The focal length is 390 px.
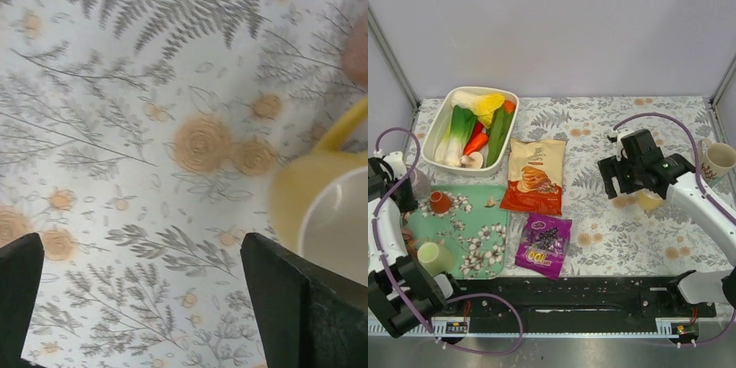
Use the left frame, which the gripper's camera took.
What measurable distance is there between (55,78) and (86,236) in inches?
4.91

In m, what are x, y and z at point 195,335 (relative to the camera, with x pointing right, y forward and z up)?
(0.009, 0.332, -0.130)

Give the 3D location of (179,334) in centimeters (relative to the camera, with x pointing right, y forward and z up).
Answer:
(-0.4, 33.1, -13.0)

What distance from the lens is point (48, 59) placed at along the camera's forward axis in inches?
10.92

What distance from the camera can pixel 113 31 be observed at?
277 millimetres

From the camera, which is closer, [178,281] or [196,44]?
[196,44]

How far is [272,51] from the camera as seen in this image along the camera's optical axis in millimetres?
288

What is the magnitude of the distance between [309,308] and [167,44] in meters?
0.233

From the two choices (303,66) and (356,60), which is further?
(303,66)

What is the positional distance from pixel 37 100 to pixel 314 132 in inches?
8.26

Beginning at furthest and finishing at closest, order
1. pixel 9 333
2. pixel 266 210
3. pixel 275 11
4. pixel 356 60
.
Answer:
pixel 266 210
pixel 275 11
pixel 356 60
pixel 9 333

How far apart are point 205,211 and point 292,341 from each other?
0.207m

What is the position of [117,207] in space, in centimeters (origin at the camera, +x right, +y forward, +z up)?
(-5.4, 30.4, -1.9)

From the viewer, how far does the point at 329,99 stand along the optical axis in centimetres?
29.8

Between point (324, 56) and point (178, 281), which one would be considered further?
point (178, 281)

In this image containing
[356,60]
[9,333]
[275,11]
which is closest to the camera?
[9,333]

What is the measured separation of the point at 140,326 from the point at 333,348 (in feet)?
0.884

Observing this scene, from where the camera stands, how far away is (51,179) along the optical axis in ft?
0.970

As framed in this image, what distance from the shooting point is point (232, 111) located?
11.61 inches

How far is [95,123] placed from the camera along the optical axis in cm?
28.9

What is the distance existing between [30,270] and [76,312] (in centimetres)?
21.1

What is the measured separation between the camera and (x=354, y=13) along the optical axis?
287 mm

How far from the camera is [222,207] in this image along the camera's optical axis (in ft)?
1.016
